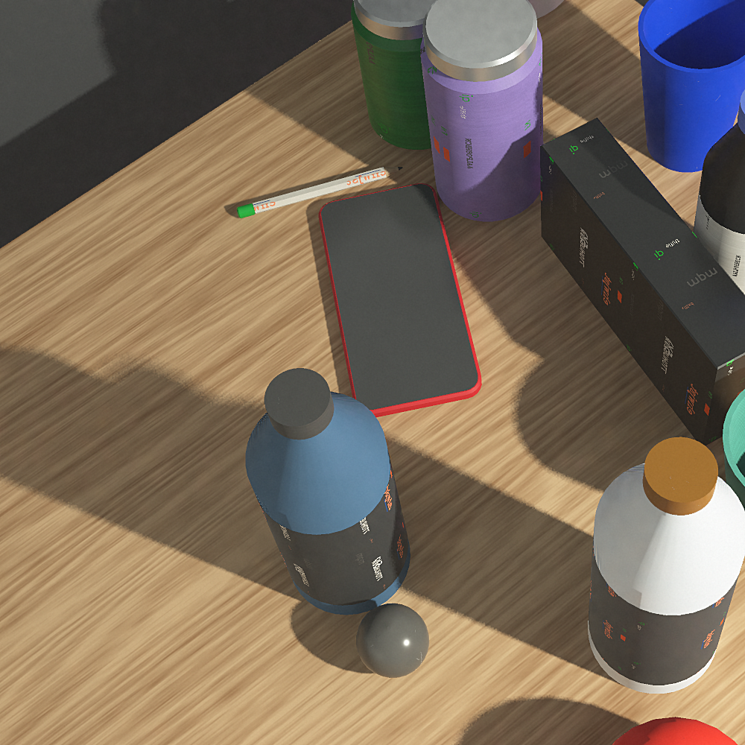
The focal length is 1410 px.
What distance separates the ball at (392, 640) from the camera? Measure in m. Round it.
0.73 m
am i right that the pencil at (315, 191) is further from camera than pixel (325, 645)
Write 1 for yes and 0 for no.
1
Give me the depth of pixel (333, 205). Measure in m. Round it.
0.91 m
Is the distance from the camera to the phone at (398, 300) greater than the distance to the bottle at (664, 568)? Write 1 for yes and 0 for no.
1
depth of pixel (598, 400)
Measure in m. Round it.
0.83 m
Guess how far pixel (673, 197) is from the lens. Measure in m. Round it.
0.89 m
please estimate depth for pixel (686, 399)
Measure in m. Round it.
0.79 m
